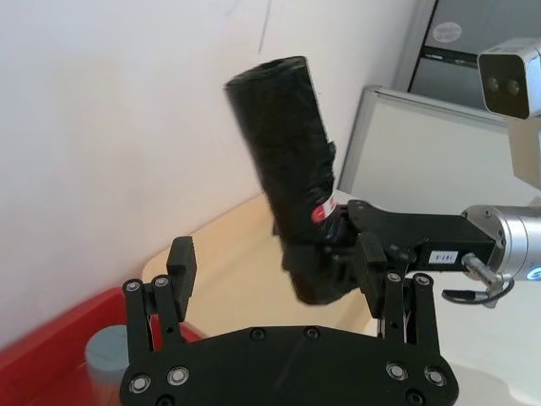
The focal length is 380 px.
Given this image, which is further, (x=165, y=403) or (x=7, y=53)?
(x=7, y=53)

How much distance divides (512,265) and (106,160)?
0.34 metres

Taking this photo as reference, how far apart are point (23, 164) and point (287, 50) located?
384 millimetres

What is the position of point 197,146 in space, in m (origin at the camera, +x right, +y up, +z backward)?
(-0.090, 0.069, -0.462)

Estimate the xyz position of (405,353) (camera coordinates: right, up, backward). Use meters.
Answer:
(0.042, -0.047, -0.116)

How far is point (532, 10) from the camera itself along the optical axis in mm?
846

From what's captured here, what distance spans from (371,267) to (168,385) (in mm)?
93

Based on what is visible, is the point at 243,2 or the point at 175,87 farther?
the point at 243,2

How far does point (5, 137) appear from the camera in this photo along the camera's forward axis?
267 mm

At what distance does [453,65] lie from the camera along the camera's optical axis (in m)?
0.96

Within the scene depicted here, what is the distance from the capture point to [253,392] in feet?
0.35

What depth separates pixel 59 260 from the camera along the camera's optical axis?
348 millimetres

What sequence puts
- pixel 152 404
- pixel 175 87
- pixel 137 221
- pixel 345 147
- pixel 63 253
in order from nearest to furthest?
pixel 152 404, pixel 63 253, pixel 175 87, pixel 137 221, pixel 345 147

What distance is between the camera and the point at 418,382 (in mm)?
107

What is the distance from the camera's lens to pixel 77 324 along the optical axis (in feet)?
1.22

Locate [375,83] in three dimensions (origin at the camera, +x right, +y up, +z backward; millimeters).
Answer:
(252, 289, -913)

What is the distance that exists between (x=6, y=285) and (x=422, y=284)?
330mm

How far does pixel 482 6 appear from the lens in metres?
0.88

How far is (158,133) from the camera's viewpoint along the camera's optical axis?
397 mm

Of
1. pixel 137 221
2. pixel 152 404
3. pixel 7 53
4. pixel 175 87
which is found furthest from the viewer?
pixel 137 221

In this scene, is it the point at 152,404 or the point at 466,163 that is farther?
the point at 466,163

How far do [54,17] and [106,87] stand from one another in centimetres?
6.7

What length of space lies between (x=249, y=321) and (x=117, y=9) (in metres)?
0.39
